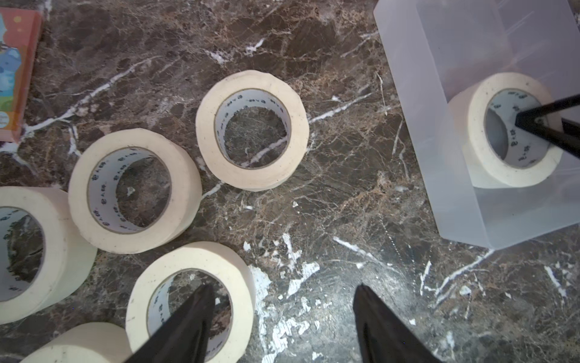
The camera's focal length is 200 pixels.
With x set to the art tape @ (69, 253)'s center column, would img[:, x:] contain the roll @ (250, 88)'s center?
Yes.
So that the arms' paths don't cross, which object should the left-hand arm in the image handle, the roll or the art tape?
The art tape.
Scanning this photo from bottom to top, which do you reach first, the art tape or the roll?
The art tape.
